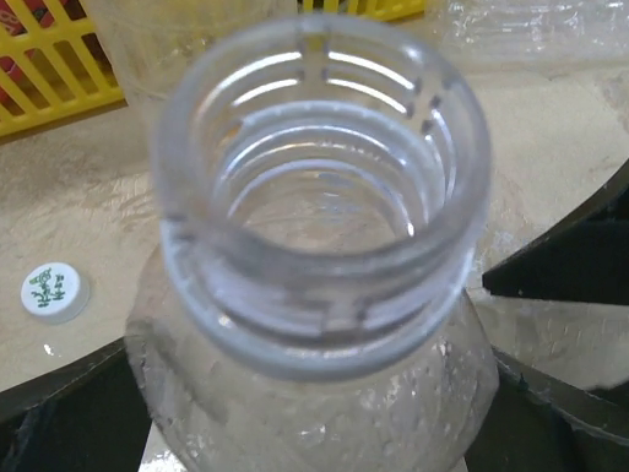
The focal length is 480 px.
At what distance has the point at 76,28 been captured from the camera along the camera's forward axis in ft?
0.83

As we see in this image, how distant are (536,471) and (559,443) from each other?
12mm

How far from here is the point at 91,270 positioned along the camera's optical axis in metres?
0.26

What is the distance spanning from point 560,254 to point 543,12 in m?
0.17

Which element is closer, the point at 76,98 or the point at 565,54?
the point at 76,98

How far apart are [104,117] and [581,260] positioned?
0.28 metres

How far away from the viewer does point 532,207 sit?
27.8cm

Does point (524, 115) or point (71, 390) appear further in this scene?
point (524, 115)

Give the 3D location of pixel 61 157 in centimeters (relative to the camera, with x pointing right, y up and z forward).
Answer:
(-15.3, 4.7, 29.6)

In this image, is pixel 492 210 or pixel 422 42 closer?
pixel 492 210

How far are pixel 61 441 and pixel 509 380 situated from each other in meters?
0.09

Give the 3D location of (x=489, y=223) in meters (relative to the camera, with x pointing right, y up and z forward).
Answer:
(0.102, 0.007, 0.274)

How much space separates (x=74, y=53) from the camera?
0.27 meters

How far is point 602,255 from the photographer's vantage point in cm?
19.1

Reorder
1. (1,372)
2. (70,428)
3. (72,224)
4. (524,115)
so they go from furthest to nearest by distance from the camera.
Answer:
(524,115)
(72,224)
(1,372)
(70,428)

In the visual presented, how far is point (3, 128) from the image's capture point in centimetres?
28.7

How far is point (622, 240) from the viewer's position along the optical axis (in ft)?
0.60

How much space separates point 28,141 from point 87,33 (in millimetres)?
87

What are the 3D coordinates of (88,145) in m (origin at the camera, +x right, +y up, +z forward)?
(-0.139, 0.056, 0.301)

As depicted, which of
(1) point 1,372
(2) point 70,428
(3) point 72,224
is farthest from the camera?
(3) point 72,224

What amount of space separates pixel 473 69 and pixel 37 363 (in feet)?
1.05

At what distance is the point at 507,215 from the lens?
276 millimetres

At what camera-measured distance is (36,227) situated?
0.27m
